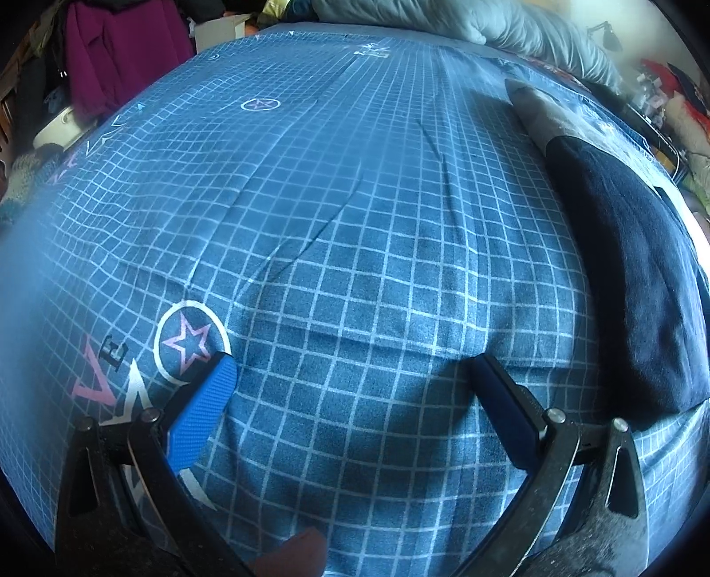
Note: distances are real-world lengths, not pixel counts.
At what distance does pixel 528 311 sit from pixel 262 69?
0.406m

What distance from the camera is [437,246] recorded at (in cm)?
13.0

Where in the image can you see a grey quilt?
(510,26)

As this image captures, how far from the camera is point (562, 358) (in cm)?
10.0

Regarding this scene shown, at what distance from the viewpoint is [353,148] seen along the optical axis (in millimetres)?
171

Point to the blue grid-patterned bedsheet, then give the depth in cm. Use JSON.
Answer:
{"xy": [337, 187], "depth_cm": 15.1}

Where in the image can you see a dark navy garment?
(629, 266)

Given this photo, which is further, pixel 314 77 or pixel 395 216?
pixel 314 77

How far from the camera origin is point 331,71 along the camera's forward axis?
26.2cm

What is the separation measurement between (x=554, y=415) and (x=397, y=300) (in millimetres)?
79

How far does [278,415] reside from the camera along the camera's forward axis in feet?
0.321

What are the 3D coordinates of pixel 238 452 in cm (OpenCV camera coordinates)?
(-4.5, 6.6, 8.9)

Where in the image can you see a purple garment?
(116, 58)

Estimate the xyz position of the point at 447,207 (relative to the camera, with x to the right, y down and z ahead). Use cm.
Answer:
(5.5, -4.6, 14.5)

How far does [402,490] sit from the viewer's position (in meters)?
0.083

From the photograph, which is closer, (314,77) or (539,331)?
(539,331)

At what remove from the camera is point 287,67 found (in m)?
0.272

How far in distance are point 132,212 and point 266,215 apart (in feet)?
0.335

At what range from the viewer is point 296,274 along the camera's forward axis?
0.124 m

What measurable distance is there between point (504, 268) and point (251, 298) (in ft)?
0.407

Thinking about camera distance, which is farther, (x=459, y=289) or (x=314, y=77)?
(x=314, y=77)
